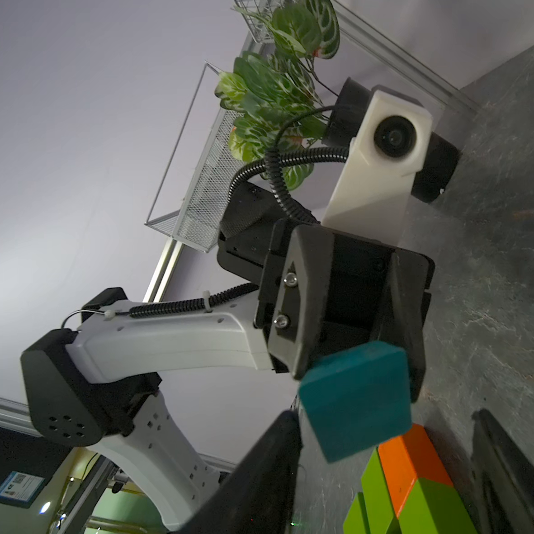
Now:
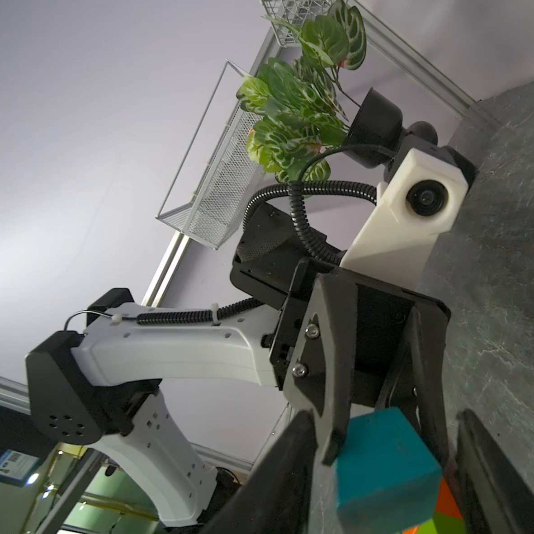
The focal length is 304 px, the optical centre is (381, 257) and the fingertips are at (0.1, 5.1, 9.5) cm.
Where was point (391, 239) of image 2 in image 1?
[366, 190]
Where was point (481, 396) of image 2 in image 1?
[468, 365]
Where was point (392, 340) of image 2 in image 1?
[375, 294]
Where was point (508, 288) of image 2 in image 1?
[490, 258]
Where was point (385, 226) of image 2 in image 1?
[358, 173]
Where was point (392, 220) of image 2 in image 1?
[363, 164]
